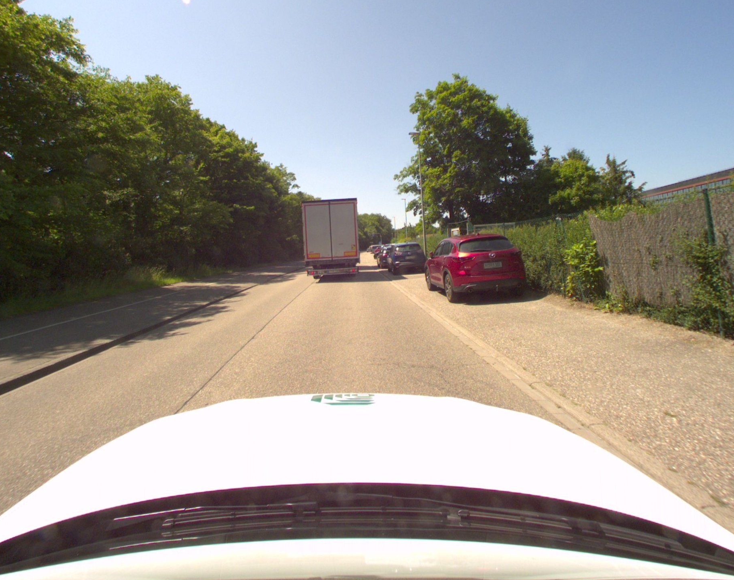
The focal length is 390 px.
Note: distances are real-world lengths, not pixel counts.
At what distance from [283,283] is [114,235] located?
403 inches

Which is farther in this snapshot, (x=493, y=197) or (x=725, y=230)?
(x=493, y=197)

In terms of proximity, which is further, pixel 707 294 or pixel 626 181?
pixel 626 181

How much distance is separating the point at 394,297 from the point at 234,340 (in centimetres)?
574

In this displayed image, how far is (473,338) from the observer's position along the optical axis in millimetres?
6457

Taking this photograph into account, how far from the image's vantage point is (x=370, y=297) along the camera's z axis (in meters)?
11.8

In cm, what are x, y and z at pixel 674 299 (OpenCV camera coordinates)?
(435, 10, 598)

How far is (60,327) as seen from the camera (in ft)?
28.8

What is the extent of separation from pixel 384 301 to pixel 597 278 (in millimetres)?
5045

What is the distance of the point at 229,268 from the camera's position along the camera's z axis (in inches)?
1243

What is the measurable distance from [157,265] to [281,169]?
30901mm

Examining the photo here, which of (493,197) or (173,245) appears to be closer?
(173,245)

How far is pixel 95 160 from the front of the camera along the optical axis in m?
14.4

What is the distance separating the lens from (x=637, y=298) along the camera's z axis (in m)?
6.75

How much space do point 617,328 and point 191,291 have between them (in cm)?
1500

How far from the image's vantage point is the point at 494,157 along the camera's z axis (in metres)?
30.4

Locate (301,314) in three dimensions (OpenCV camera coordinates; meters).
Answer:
(-1.56, 0.56, 9.21)

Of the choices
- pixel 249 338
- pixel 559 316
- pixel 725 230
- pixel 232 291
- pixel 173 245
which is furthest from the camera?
pixel 173 245

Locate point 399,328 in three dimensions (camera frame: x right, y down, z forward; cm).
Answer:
(56, 68, 728)

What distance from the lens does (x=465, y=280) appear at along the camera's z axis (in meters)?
9.50

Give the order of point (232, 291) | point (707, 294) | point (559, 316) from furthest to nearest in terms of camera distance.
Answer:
point (232, 291), point (559, 316), point (707, 294)

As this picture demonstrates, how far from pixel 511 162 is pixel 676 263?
94.6 feet

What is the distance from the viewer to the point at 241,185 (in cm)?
3093
